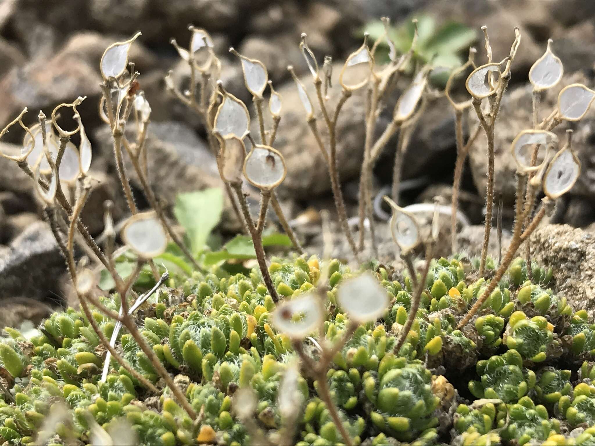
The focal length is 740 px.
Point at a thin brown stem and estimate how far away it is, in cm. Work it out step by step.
Position in the image: (256, 242)
Opposite edges: (237, 183), (275, 302)
Apparent span = sqrt((275 - 237)^2 + (302 - 183)^2) = 125 px
Physical span ≈ 1.5 cm
Distance from the camera = focal length * physical span / apparent span = 740 * 1.5 / 125 = 8.9 cm
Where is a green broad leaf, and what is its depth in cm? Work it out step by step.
Position in the image: (244, 248)
Opposite edges: (202, 258), (288, 237)
Apparent span = sqrt((288 - 202)^2 + (258 - 237)^2) = 89 px
Physical span ≈ 1.5 cm
Distance from the camera = focal length * physical span / apparent span = 740 * 1.5 / 89 = 12.5 cm
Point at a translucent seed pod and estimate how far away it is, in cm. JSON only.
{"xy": [562, 171], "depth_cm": 7.8}
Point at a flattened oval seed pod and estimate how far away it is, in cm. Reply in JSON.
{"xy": [403, 227], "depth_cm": 7.7}
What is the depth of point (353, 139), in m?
0.17
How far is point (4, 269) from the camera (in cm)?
12.9
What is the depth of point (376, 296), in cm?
6.5
